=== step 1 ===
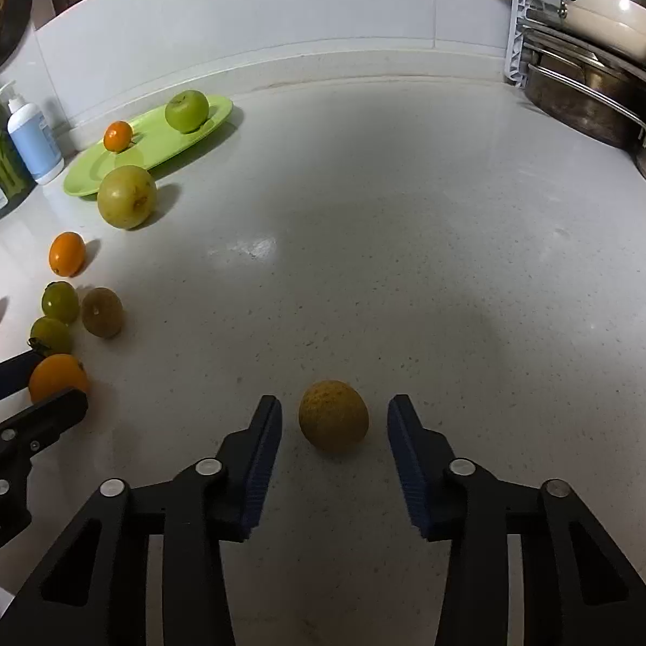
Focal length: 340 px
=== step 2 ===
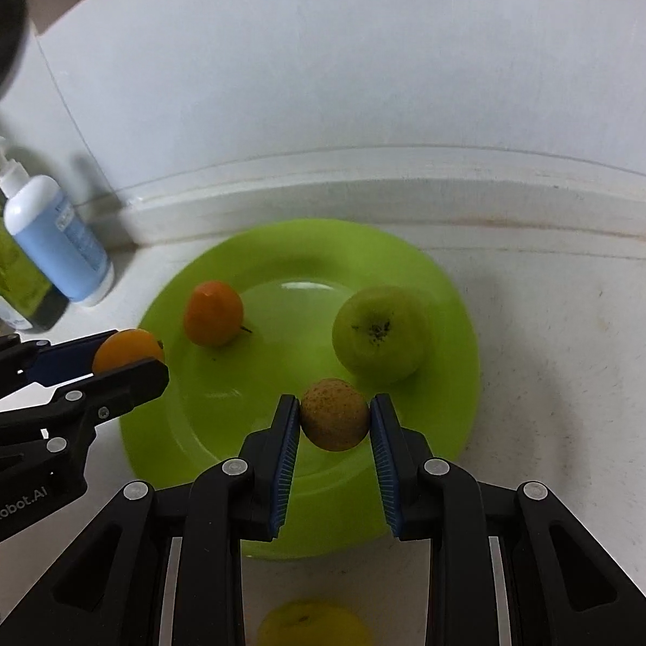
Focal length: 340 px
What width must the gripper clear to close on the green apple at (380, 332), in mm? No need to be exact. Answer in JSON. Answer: {"estimate_mm": 48}
